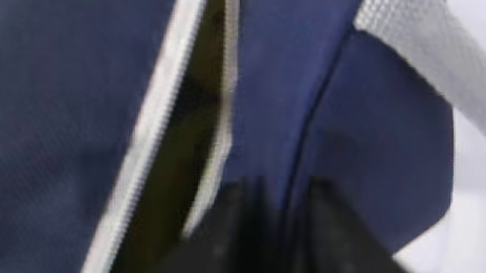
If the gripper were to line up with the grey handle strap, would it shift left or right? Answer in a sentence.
Pretty sure it's right.

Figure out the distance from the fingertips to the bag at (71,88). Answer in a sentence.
The gap is 65 millimetres.

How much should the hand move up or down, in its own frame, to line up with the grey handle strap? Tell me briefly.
Roughly 45 millimetres up.

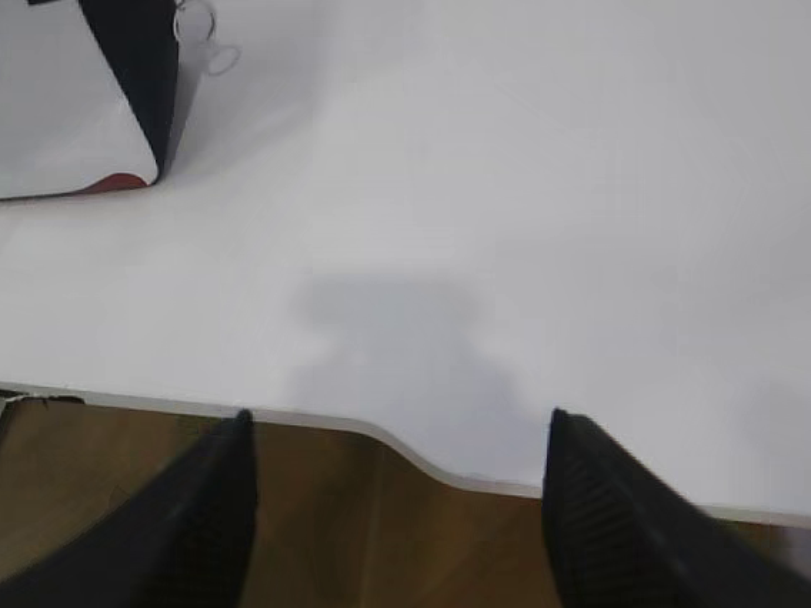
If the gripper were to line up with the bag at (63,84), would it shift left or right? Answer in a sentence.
Pretty sure it's left.

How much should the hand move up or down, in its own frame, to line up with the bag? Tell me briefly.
Roughly 30 millimetres up.

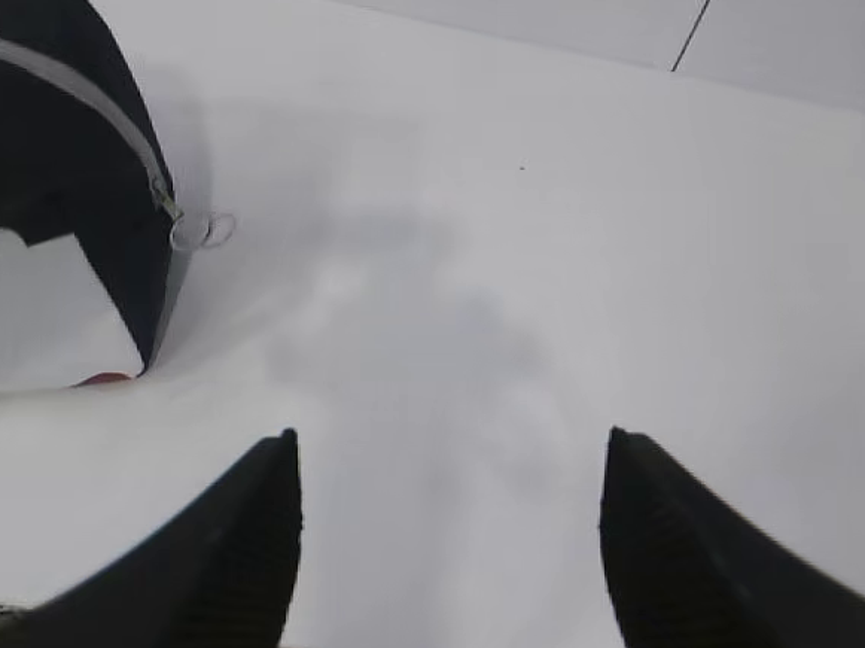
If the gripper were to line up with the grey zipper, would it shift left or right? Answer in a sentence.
Pretty sure it's left.

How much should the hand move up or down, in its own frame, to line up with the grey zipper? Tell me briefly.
Roughly 45 millimetres up.

